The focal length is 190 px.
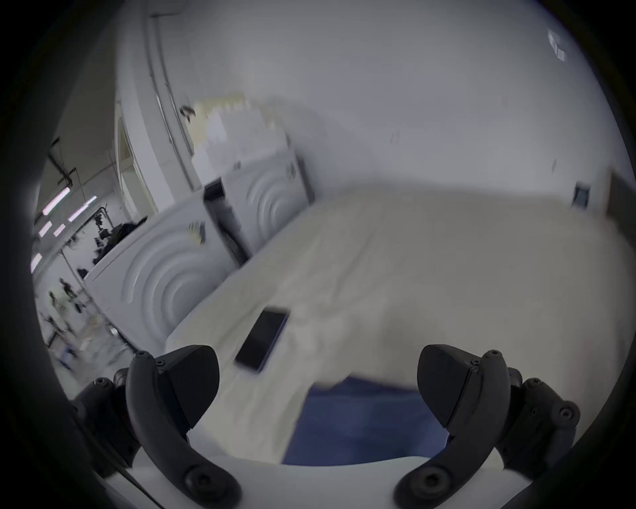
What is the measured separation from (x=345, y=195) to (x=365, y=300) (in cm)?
88.0

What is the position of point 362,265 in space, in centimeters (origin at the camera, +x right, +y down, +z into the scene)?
(13.6, 3.3, 57.4)

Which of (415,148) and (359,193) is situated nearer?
(415,148)

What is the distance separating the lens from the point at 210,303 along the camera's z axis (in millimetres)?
574

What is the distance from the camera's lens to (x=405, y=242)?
62.4cm

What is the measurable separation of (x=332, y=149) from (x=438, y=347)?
46.86 inches

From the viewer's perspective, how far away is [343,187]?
1.148 meters

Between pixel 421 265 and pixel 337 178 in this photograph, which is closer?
pixel 421 265

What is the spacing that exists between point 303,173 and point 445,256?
1055 mm

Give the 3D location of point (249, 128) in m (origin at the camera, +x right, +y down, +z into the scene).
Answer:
(-0.385, -0.709, 0.849)

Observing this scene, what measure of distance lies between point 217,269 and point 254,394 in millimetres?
583

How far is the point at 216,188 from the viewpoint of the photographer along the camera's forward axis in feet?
2.354

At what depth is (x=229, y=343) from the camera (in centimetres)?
42.0

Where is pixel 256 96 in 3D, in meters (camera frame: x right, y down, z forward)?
(-0.454, -1.170, 1.009)

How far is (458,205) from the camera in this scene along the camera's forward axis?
80.8cm

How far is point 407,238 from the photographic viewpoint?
0.646 metres

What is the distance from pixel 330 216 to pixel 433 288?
0.697 metres

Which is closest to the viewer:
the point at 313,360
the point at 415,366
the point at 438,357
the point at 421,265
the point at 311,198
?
the point at 438,357

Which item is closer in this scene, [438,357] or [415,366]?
[438,357]

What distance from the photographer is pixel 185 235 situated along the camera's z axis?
0.604 meters

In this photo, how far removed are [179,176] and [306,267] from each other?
1406 millimetres

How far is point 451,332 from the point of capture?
1.008 feet

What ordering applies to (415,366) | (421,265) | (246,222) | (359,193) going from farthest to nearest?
1. (359,193)
2. (246,222)
3. (421,265)
4. (415,366)
